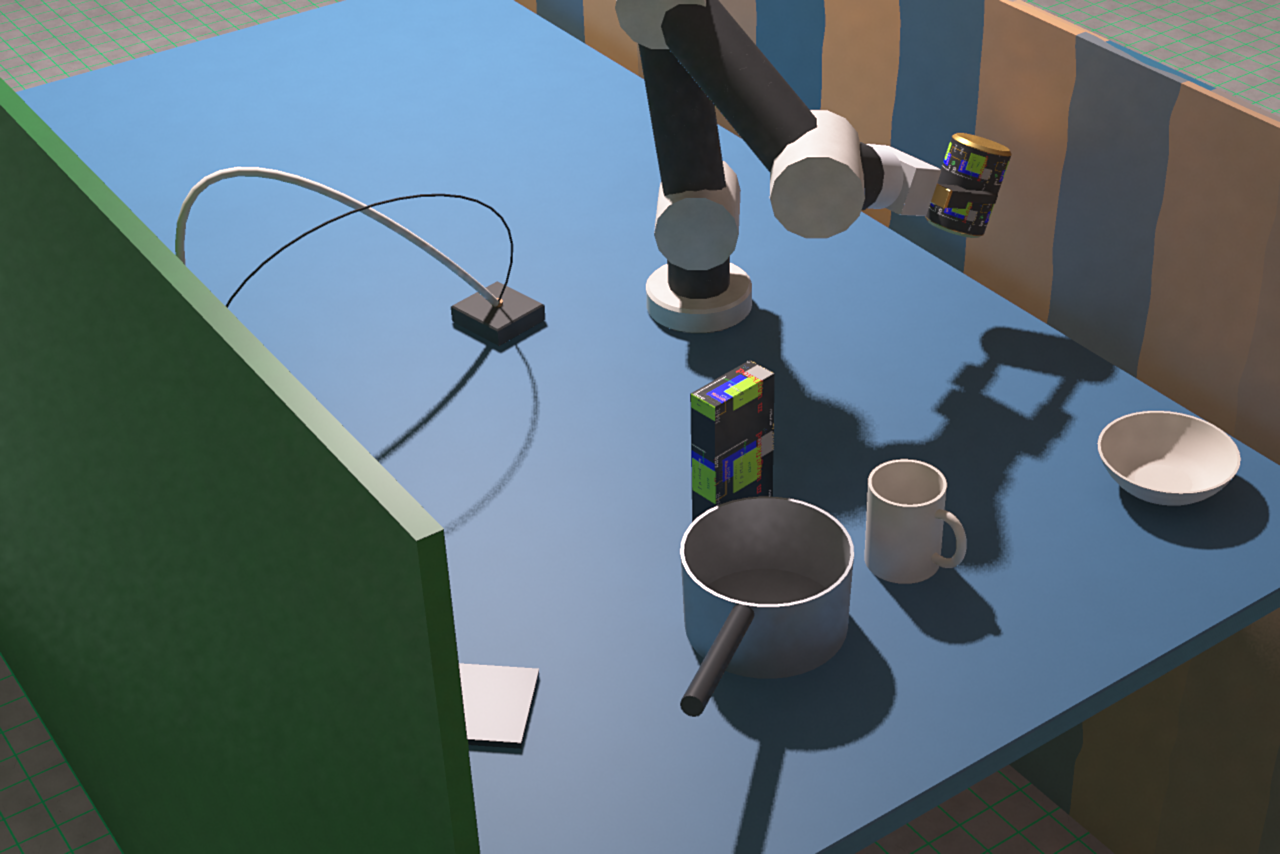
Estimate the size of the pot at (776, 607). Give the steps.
Real size: about 16.2 cm
Edge pixels: (683, 607), (849, 607)
Size in pixels = 849 - 683 = 166 px
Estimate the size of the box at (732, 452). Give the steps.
Real size: about 14.2 cm
Edge pixels: (732, 370), (732, 500)
Size in pixels = 500 - 370 = 130 px
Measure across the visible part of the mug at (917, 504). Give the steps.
Real size: about 12.4 cm
Edge pixels: (913, 582), (920, 462)
Size in pixels = sqrt((920 - 913)^2 + (582 - 462)^2) = 120 px
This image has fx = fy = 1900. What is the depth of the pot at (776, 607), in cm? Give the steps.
Distance = focal length * real size / size in pixels = 1900 * 16.2 / 166 = 185.4 cm
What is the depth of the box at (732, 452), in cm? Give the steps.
Distance = focal length * real size / size in pixels = 1900 * 14.2 / 130 = 207.5 cm
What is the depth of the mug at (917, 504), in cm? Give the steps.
Distance = focal length * real size / size in pixels = 1900 * 12.4 / 120 = 196.3 cm
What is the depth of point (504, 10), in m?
3.184
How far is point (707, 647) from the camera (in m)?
1.865
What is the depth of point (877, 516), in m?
1.932
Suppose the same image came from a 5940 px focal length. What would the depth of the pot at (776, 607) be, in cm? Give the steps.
Distance = focal length * real size / size in pixels = 5940 * 16.2 / 166 = 579.7 cm
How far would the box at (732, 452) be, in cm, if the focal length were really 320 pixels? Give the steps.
Distance = focal length * real size / size in pixels = 320 * 14.2 / 130 = 35.0 cm
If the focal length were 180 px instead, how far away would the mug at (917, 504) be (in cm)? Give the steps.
Distance = focal length * real size / size in pixels = 180 * 12.4 / 120 = 18.6 cm
